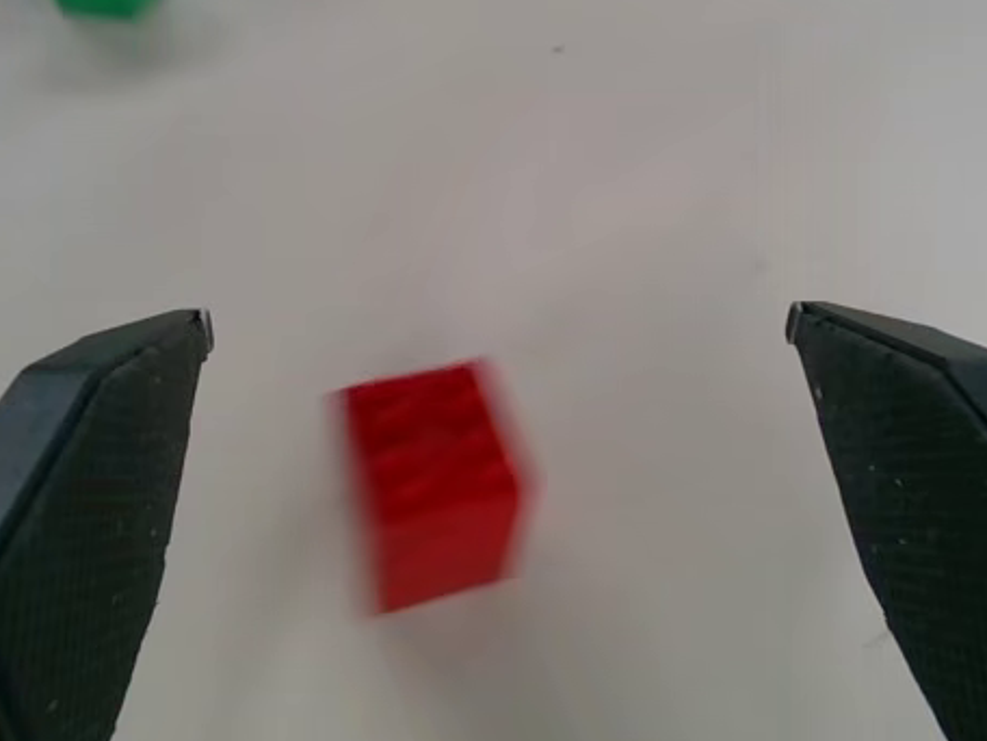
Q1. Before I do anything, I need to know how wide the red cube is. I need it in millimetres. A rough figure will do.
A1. approx. 29 millimeters

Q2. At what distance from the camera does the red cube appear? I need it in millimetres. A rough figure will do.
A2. approx. 155 millimeters

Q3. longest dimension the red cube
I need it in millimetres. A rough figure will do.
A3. approx. 44 millimeters

